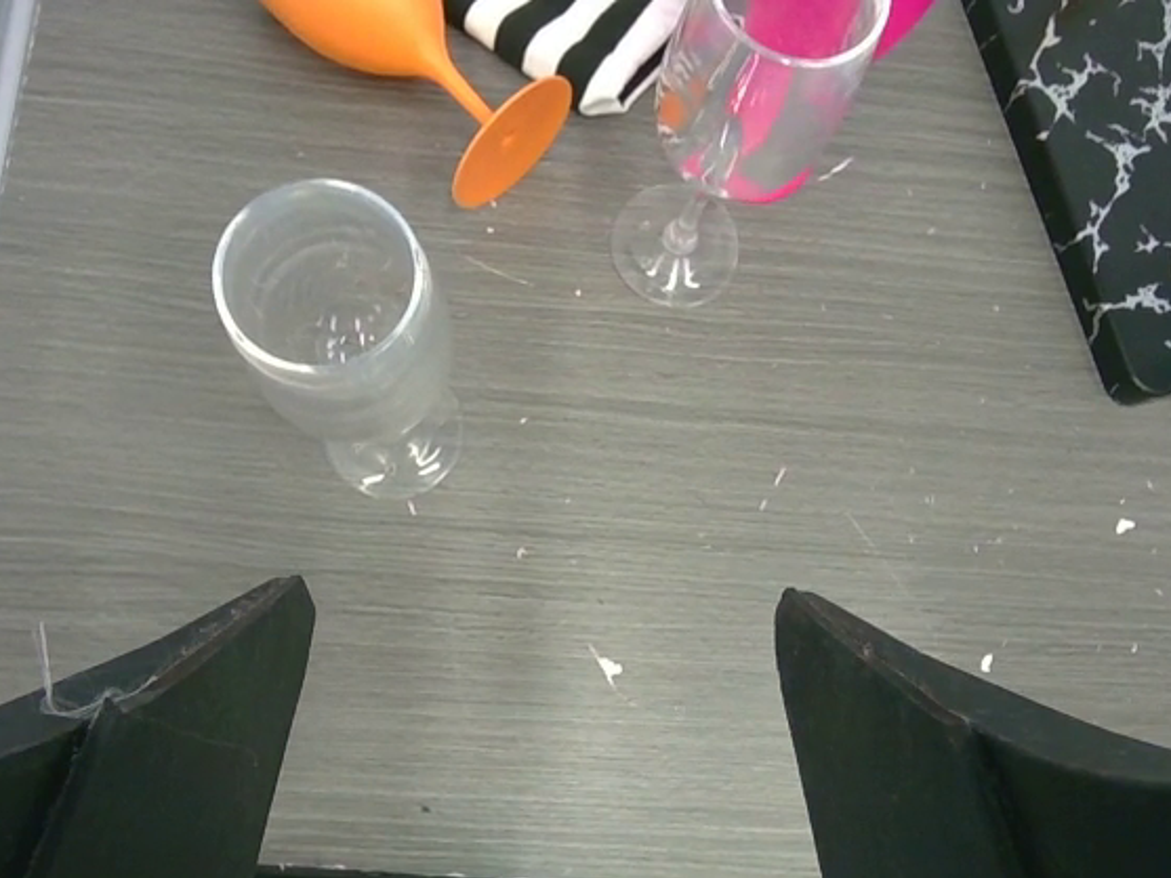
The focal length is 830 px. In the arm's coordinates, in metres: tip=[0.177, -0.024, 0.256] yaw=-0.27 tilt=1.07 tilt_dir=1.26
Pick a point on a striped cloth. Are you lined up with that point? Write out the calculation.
Striped cloth: pixel (602, 43)
Spot straight below the gripper: (511, 637)
Gap right in the picture ≈ 0.042 m
Gap up in the picture ≈ 0.303 m
Picture right, in the arm's axes = (cos(yaw), sin(yaw)) = (cos(-0.27), sin(-0.27)) = (0.964, -0.267)
Picture up, in the arm's axes = (-sin(yaw), cos(yaw)) = (0.267, 0.964)
Move = gap right × picture right + gap up × picture up = 0.042 × (0.964, -0.267) + 0.303 × (0.267, 0.964) = (0.121, 0.281) m
New position = tip + move = (0.177, -0.024) + (0.121, 0.281) = (0.298, 0.257) m
Distance to move = √(0.121² + 0.281²) = 0.306 m
Lined up (within 0.02 m)? 0.306 ≥ 0.02, so no
